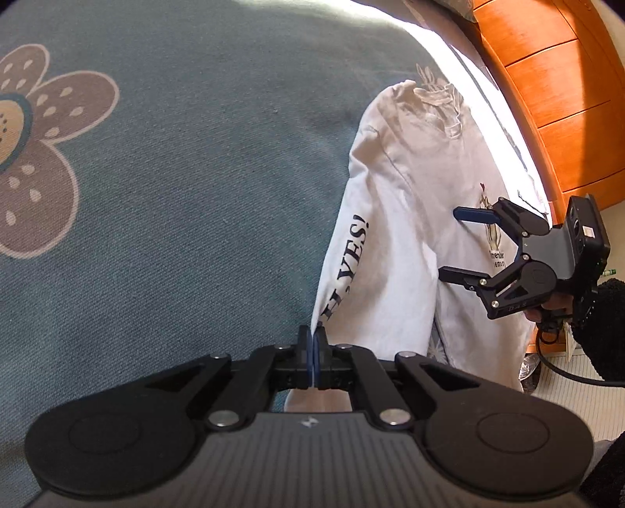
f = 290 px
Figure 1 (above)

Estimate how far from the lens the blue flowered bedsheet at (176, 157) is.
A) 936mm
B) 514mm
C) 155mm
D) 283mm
C
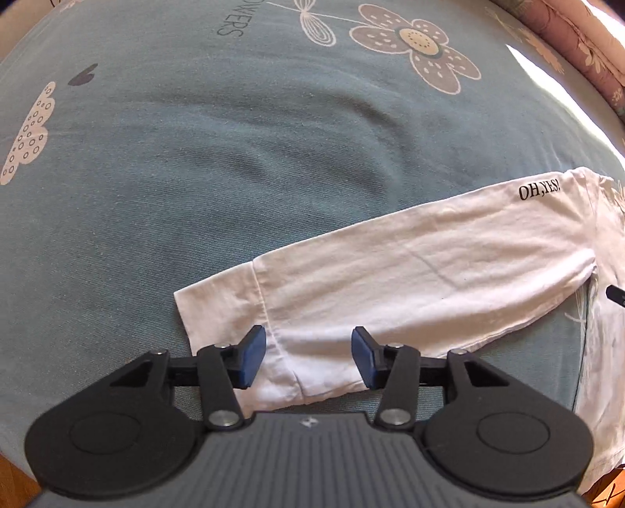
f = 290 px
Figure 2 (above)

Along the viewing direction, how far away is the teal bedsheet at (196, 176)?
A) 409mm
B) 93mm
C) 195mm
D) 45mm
C
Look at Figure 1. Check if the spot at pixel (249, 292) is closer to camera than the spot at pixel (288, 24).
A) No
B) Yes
B
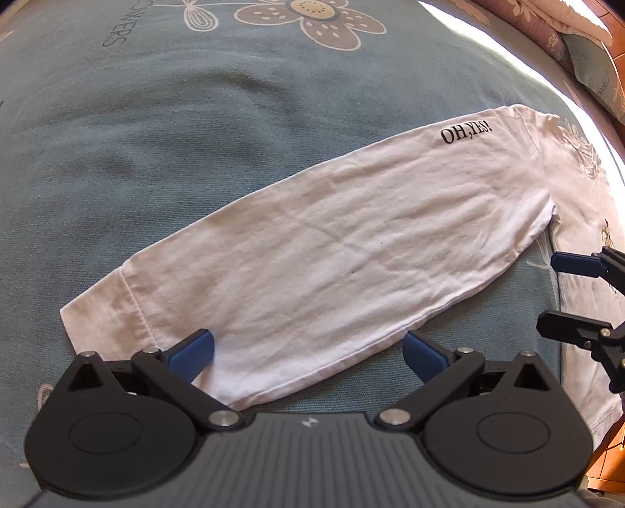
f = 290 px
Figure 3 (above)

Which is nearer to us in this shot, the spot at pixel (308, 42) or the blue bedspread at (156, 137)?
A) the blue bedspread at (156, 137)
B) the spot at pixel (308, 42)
A
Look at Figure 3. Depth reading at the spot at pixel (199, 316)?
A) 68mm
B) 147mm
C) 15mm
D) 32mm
B
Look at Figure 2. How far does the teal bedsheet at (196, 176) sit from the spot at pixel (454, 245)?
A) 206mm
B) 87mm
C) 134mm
A
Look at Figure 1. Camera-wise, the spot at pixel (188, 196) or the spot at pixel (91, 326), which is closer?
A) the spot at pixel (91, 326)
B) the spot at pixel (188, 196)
A
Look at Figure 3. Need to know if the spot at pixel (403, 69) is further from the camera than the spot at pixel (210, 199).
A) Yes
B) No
A
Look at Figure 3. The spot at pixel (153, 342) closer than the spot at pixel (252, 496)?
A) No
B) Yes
A
